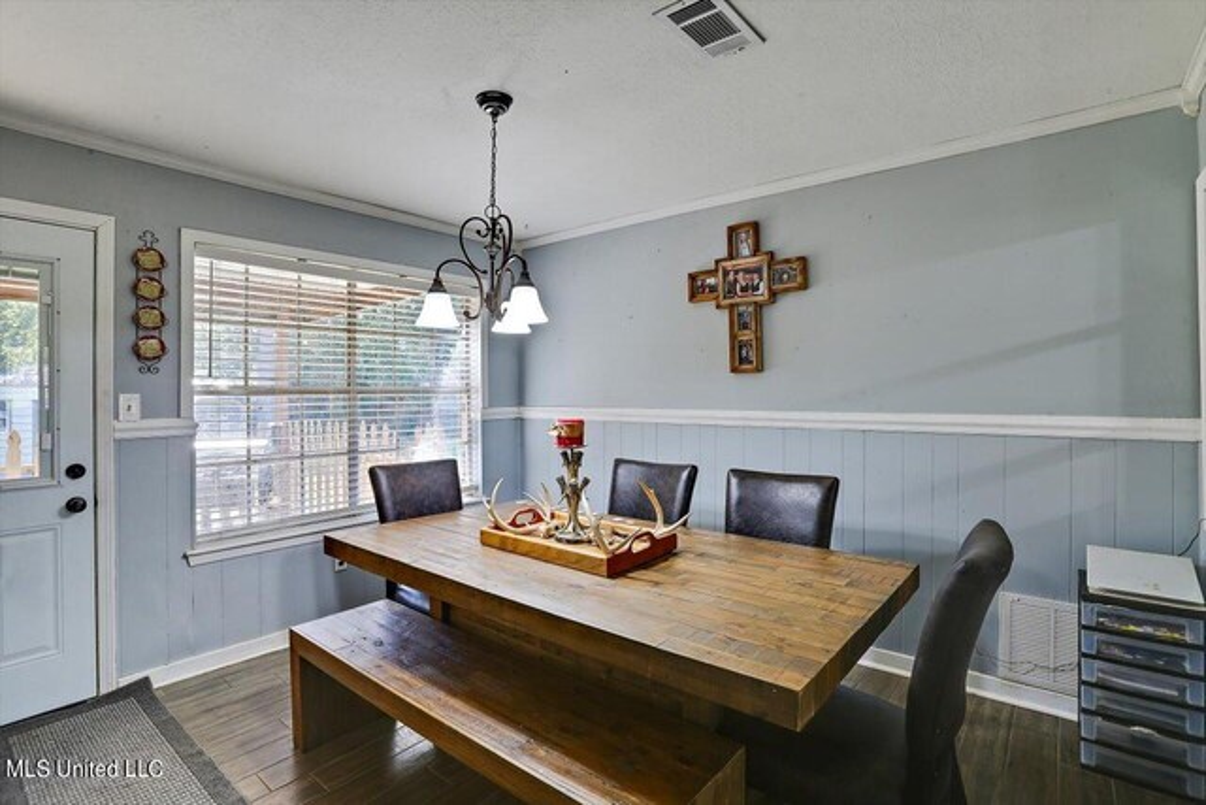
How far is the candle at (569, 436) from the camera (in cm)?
208.6
